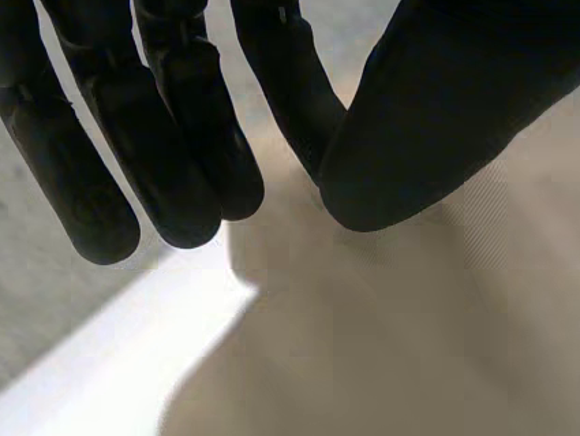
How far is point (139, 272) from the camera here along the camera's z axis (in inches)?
24.24

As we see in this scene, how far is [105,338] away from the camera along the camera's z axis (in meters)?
0.51

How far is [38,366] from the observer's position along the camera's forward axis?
52.0 centimetres

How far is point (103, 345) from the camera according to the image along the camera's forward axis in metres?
0.50

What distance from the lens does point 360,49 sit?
91.2cm

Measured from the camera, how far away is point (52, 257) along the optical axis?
55.5 cm

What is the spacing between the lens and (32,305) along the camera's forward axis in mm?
536

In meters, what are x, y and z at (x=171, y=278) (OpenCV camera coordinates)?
(-0.130, 0.066, 0.574)

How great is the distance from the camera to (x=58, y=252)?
0.56m

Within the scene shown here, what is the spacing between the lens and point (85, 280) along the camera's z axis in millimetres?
575
